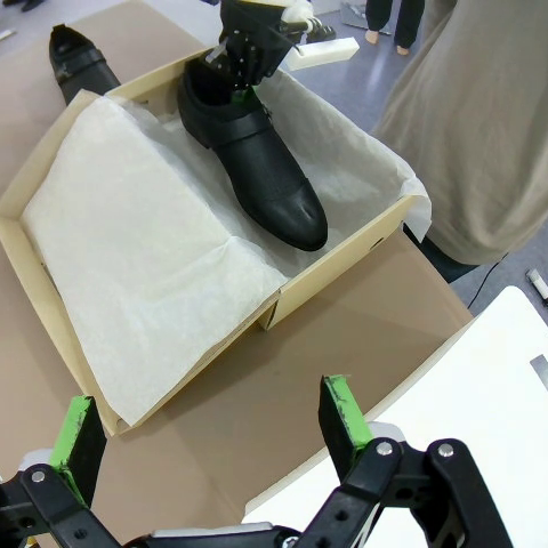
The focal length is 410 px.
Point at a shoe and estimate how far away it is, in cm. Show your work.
Pixel: (272, 187)
Opposite edges: (229, 173), (279, 137)
Apparent span = √((279 − 229)² + (173 − 137)²) = 62 px
Actual span ≈ 7.0 cm
Distance from the camera = focal length × actual span ÷ apparent span = 410 × 7.0 ÷ 62 = 46.3 cm
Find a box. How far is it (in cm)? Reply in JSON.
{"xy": [154, 90], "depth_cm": 50.0}
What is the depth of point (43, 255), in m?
0.488
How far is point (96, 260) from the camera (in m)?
0.440
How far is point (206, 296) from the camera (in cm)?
38.2
